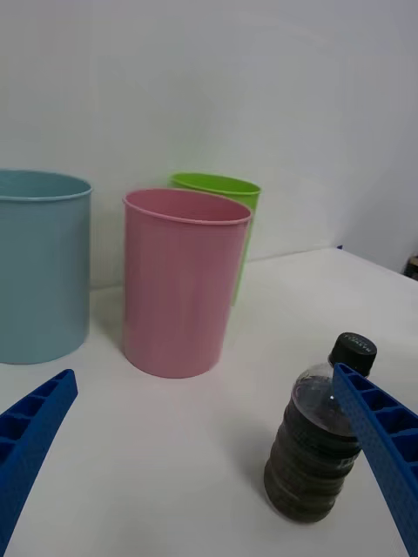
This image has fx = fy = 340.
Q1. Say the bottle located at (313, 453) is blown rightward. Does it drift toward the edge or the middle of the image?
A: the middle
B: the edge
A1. B

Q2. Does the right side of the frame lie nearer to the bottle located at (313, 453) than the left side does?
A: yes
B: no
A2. A

